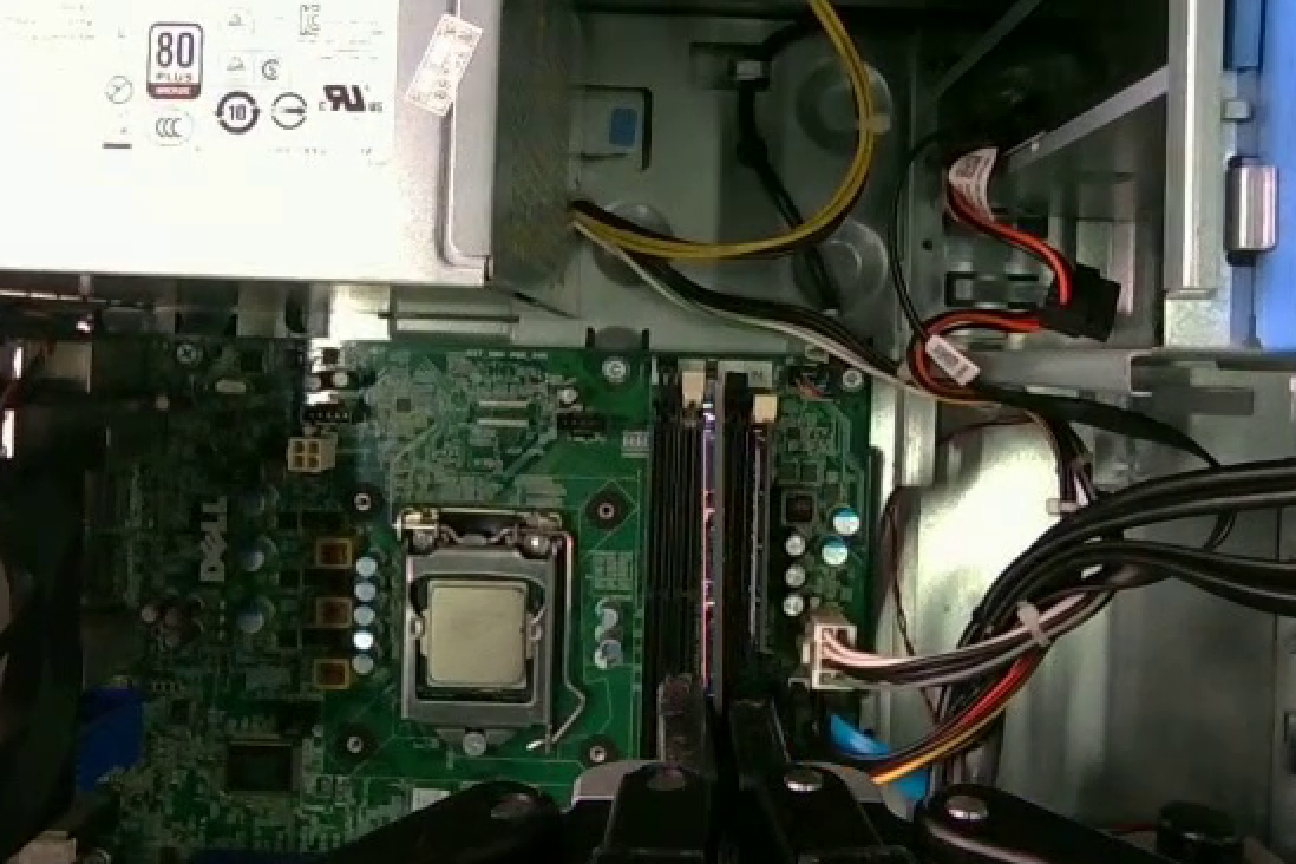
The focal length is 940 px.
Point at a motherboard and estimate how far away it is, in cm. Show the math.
Position in the image: (411, 567)
Opposite edges: (138, 618), (803, 618)
Size in the image = 803 - 138 = 665 px
True size ~ 20.4 cm
Distance from the camera = focal length * true size / size in the image = 940 * 20.4 / 665 = 28.8 cm
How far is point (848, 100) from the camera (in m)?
0.30
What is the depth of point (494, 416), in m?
0.29
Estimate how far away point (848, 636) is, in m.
0.26
